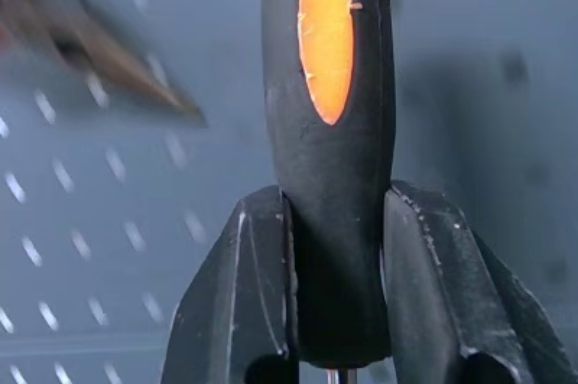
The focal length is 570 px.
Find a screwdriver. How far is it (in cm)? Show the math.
Position in the image: (325, 96)
Opposite edges: (277, 183), (389, 177)
Apparent span = sqrt((389 - 277)^2 + (183 - 177)^2) = 112 px
Actual span ≈ 1.8 cm
Distance from the camera = focal length * actual span / apparent span = 570 * 1.8 / 112 = 9.2 cm
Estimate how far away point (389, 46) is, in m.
0.093
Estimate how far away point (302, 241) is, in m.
0.090
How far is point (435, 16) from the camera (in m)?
0.157
